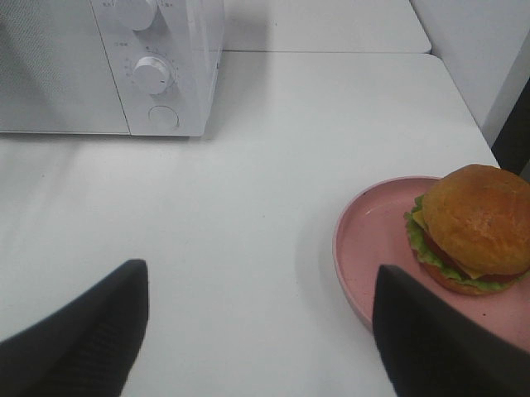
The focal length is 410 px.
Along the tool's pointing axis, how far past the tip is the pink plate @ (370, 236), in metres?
0.265 m
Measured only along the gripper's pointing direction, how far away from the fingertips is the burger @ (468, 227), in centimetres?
19.2 cm
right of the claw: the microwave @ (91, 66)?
no
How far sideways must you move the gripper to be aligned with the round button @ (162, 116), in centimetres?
left by 11.1 cm
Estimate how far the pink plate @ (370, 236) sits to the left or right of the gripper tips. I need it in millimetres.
right by 111 mm
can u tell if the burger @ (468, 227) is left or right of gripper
right
